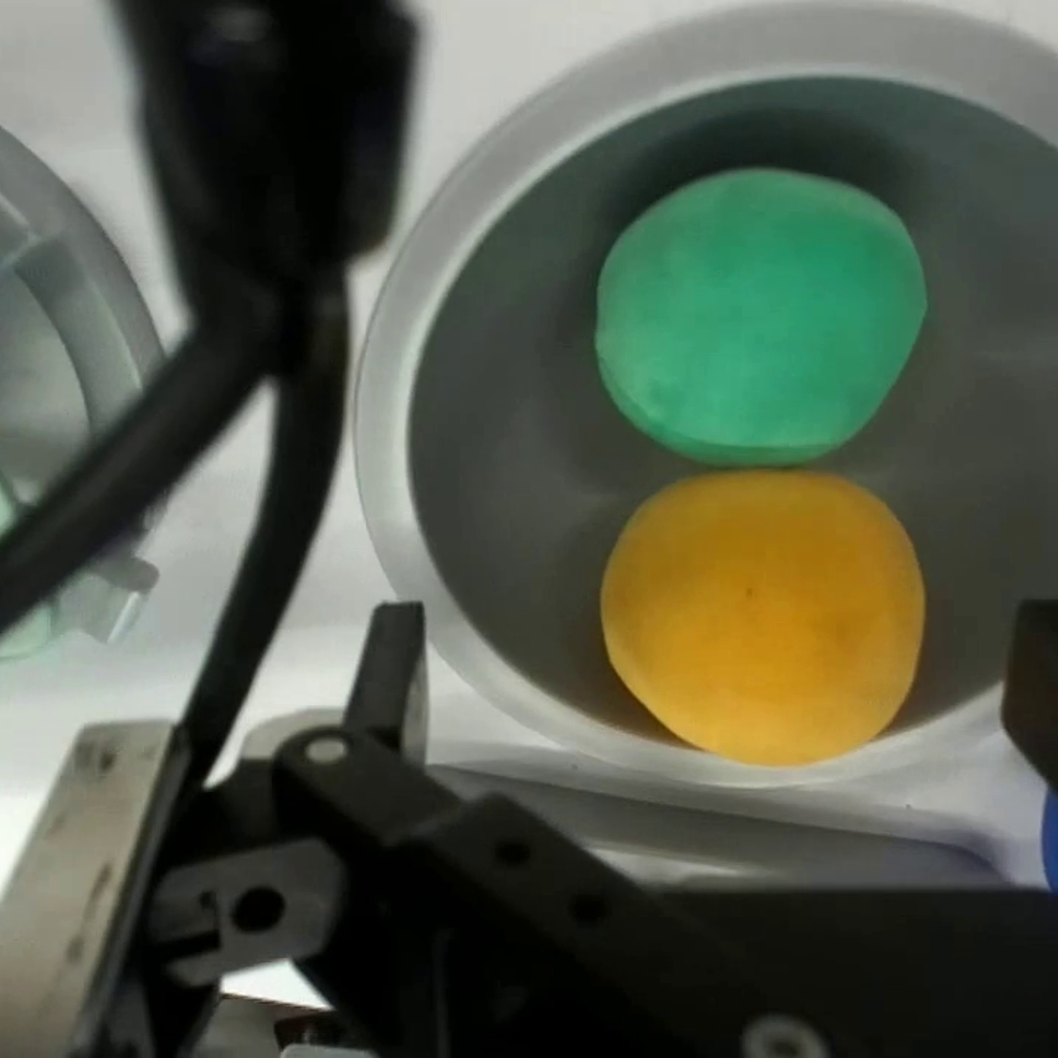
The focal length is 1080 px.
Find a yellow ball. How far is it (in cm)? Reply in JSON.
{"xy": [761, 582], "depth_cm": 21.2}
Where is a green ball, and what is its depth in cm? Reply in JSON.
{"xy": [761, 299], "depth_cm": 19.7}
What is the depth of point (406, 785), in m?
0.110
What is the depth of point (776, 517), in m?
0.213
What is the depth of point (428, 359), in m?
0.206
